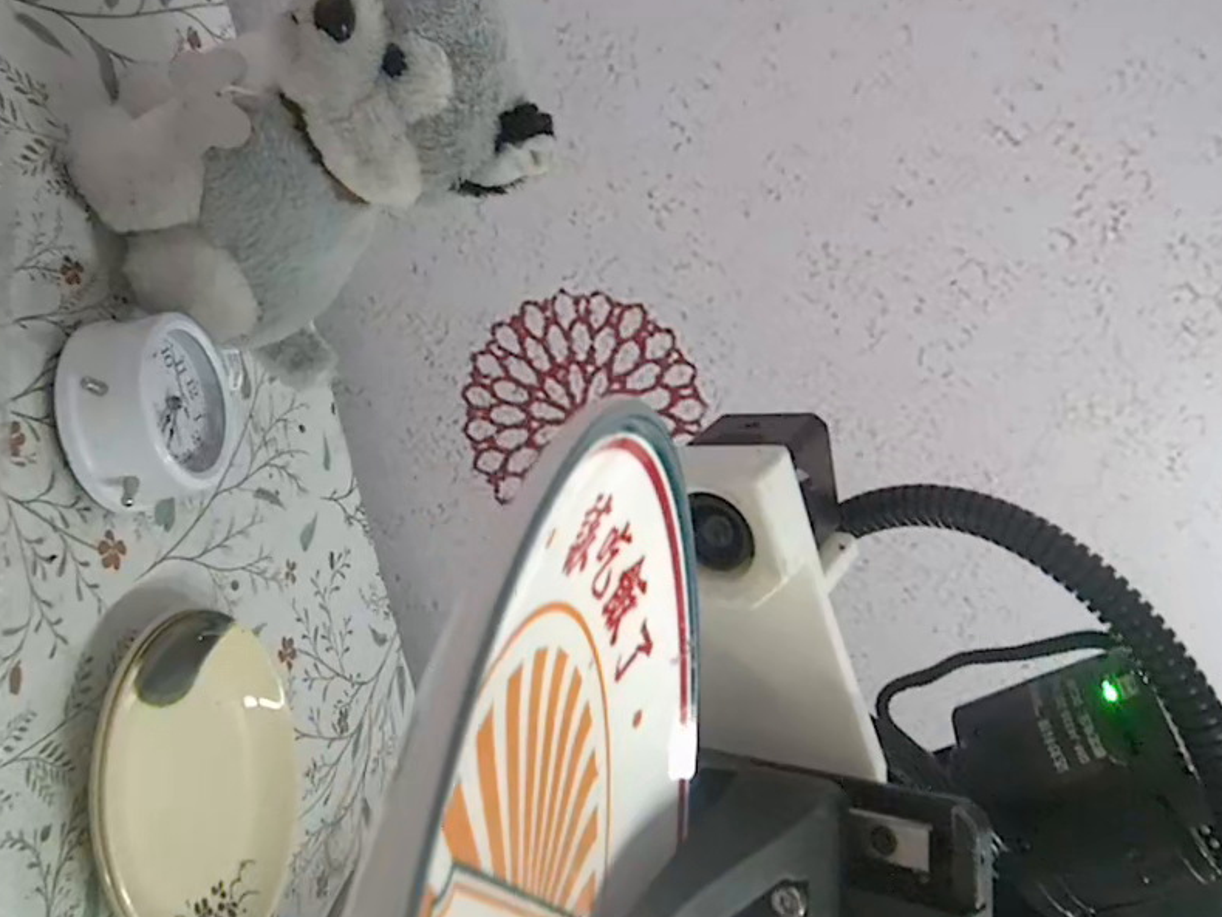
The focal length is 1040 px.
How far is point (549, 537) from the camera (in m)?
0.13
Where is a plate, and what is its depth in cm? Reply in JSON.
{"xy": [192, 738], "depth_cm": 51.5}
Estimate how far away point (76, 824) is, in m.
0.44
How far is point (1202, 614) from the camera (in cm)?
64.7
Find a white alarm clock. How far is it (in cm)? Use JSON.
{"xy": [141, 378], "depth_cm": 46.2}
